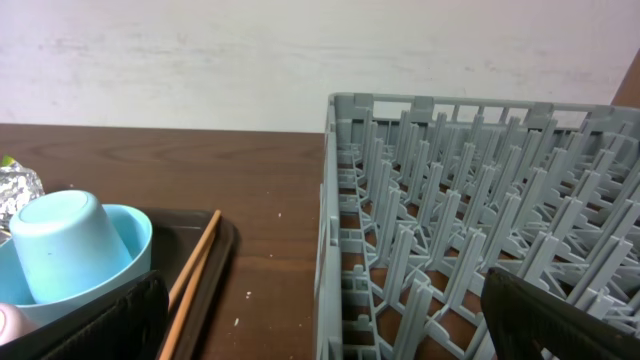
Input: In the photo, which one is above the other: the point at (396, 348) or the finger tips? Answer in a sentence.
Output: In the photo, the finger tips are above the point at (396, 348).
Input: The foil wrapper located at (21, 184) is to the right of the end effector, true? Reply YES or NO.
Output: NO.
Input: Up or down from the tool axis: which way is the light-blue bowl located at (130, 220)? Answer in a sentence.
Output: In the tool frame, the vertical direction toward the light-blue bowl located at (130, 220) is down.
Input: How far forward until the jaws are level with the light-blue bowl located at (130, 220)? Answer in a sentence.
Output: Along the gripper's pointing direction, the light-blue bowl lies ahead of the fingertips by 19.4 centimetres.
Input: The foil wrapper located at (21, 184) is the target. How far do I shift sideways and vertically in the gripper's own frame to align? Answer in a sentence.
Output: The in-plane displacement from the gripper axis to the foil wrapper located at (21, 184) amounts to 32.8 centimetres to the left and 8.2 centimetres down.
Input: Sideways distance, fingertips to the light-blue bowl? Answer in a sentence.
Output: Centering the tool tip on the light-blue bowl calls for a sideways translation of 18.2 centimetres to the left.
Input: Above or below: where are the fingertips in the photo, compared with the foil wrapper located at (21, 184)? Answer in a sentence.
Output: In the photo, the fingertips are below the foil wrapper located at (21, 184).
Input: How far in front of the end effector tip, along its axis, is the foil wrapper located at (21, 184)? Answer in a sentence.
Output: Projected onto the approach axis, the distance from the fingertips to the foil wrapper located at (21, 184) comes to 24.6 centimetres.
